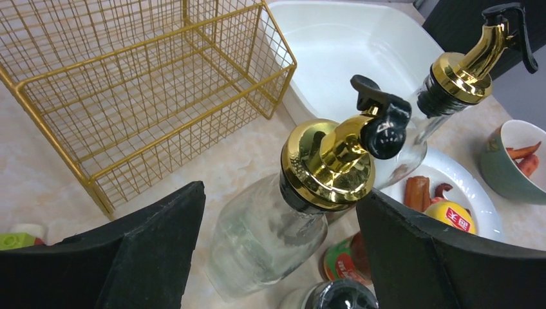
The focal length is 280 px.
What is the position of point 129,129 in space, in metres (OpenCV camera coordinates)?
(-0.197, -0.033, 0.367)

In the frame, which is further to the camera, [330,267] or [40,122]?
[330,267]

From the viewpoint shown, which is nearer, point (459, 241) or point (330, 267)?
point (459, 241)

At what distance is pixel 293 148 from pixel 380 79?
533mm

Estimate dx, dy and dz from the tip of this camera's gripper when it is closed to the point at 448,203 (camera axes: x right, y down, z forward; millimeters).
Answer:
(124, 16, 50)

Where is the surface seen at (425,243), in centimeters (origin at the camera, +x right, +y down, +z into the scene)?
(4.2, 2.5, 7.8)

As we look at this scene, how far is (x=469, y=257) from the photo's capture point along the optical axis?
0.197ft

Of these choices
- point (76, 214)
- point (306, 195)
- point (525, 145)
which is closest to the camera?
point (306, 195)

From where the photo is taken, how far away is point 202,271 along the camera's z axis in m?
0.31

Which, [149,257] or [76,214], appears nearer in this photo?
[149,257]

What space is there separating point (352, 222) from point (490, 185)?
0.30m

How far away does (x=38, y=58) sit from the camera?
0.39 metres

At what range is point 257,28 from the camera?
0.36m

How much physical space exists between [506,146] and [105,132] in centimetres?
66.4

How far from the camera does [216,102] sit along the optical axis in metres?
0.43

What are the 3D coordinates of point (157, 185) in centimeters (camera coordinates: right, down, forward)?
(-14.7, 3.8, 34.0)

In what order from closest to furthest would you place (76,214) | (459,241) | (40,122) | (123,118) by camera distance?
(459,241), (40,122), (76,214), (123,118)

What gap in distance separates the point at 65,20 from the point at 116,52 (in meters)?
0.30

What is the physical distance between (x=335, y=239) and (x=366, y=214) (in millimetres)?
253

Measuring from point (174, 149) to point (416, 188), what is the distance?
350 millimetres

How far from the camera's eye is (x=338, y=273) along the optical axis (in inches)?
11.80

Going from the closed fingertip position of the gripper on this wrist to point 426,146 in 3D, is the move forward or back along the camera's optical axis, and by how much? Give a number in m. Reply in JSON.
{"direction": "forward", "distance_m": 0.056}

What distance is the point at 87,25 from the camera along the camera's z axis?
1.302 feet

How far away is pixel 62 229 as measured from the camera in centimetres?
29.0

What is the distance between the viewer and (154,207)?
0.345 ft

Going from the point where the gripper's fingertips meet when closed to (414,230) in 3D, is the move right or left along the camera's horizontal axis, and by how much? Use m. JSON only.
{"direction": "right", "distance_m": 0.042}

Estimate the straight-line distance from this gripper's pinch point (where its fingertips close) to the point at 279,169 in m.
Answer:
0.25
